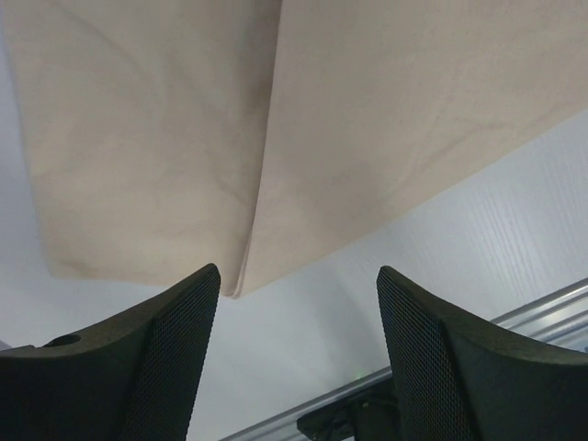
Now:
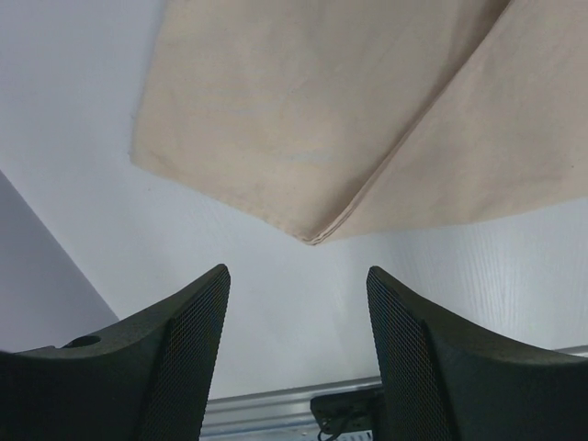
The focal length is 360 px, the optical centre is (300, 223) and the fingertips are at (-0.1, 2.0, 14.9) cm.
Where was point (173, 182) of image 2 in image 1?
[93, 280]
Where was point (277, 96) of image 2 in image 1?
[147, 191]
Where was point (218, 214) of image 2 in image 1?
[142, 293]
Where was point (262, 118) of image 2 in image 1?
[142, 211]
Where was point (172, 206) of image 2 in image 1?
[101, 298]
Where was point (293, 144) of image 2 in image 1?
[177, 223]
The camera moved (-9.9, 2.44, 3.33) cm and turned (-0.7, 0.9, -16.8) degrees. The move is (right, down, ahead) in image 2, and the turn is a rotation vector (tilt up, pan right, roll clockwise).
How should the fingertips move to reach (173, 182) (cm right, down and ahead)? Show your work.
In image 1: (93, 280)
Lens distortion: small
Corrected for the turn = (93, 280) rotated by (0.7, -0.9, 16.8) degrees = (79, 213)
Parallax in x = 79 - 173 = -94 px
Pixels from centre = 79 - 300 = -221 px
Depth = (focal length · move right - pixels from centre · move ahead) / parallax = (360 · (-9.9) - (-221) · 3.33) / (-94) = (-3564 - (-735.93)) / (-94) = -2828.07 / (-94) = 30.1 cm
Right of the camera = (x - centre x) · depth / focal length = (173 - 300) · 30.1 / 360 = -10.6 cm
Down from the camera = (y - centre y) · depth / focal length = (182 - 223) · 30.1 / 360 = -3.4 cm
Offset = (right, down, depth) - fingertips = (-10.6, -3.4, 30.1) - (-0.1, 2.0, 14.9) = (-10.5, -5.4, 15.2) cm
Would the fingertips close on that exact spot? no
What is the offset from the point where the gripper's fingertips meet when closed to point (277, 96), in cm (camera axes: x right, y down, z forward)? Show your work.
In image 1: (147, 191)
Lens distortion: small
Corrected for the turn = (147, 191) rotated by (0.7, -0.9, 16.8) degrees = (157, 142)
Parallax in x = 157 - 277 = -120 px
Pixels from centre = 157 - 300 = -143 px
Depth = (focal length · move right - pixels from centre · move ahead) / parallax = (360 · (-9.9) - (-143) · 3.33) / (-120) = (-3564 - (-476.19)) / (-120) = -3087.81 / (-120) = 25.7 cm
Right of the camera = (x - centre x) · depth / focal length = (277 - 300) · 25.7 / 360 = -1.6 cm
Down from the camera = (y - centre y) · depth / focal length = (96 - 223) · 25.7 / 360 = -9.1 cm
Offset = (right, down, depth) - fingertips = (-1.6, -9.1, 25.7) - (-0.1, 2.0, 14.9) = (-1.5, -11.1, 10.8) cm
Would the fingertips close on that exact spot? no
